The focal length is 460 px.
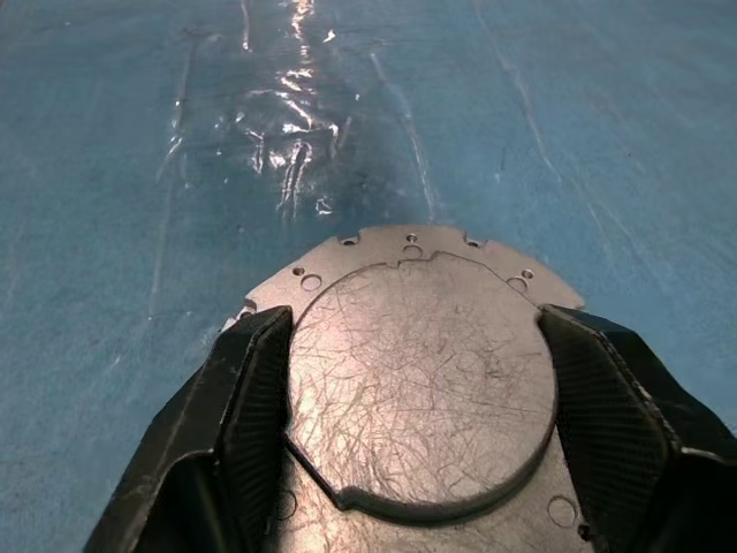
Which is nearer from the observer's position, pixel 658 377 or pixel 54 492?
pixel 658 377

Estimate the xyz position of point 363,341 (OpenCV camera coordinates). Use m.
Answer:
(0.000, 0.013, 0.094)

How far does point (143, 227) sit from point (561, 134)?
189 millimetres

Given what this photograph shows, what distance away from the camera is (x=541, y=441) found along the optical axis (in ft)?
0.265

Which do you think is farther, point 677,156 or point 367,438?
point 677,156

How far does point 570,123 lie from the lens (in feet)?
0.716

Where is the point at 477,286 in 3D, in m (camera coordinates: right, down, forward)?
(0.026, 0.002, 0.103)

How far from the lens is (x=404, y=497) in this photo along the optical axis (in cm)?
7.4

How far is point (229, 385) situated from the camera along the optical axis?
2.75 inches

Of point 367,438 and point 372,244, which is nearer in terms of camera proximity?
point 367,438

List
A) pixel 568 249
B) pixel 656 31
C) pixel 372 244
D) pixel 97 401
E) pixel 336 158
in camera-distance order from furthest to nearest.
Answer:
pixel 656 31 > pixel 336 158 > pixel 568 249 > pixel 97 401 > pixel 372 244

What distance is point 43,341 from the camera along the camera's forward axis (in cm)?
14.7

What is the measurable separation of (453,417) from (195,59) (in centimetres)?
24.7

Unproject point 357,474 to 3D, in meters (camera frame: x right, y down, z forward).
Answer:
(-0.001, 0.033, 0.077)

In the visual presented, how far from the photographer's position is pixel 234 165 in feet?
0.649

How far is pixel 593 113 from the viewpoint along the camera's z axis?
0.223m

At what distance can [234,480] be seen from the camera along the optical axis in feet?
0.210

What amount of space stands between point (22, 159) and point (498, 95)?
0.743 ft

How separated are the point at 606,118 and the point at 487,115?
0.058 meters

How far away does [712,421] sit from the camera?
0.063 metres

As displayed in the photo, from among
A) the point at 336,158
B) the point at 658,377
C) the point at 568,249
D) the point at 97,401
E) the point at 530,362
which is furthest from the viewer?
the point at 336,158

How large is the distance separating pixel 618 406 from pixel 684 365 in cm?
9.3

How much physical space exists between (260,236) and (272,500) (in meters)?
0.113
